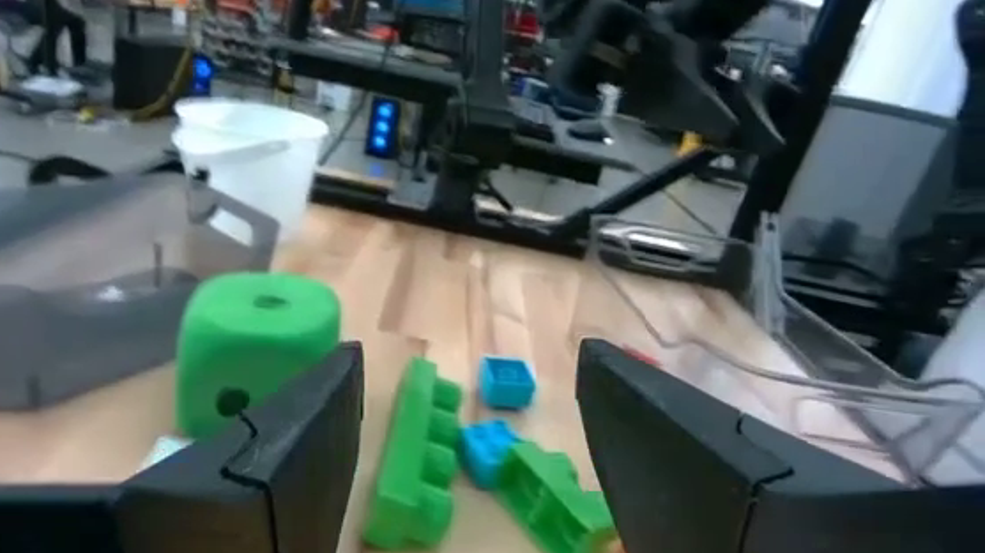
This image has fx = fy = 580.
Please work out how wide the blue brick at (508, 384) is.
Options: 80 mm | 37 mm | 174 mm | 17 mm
37 mm

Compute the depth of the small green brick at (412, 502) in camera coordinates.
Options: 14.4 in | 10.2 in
10.2 in

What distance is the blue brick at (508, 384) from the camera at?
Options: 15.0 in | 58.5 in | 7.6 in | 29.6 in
15.0 in

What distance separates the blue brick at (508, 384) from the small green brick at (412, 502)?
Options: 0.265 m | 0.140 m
0.140 m

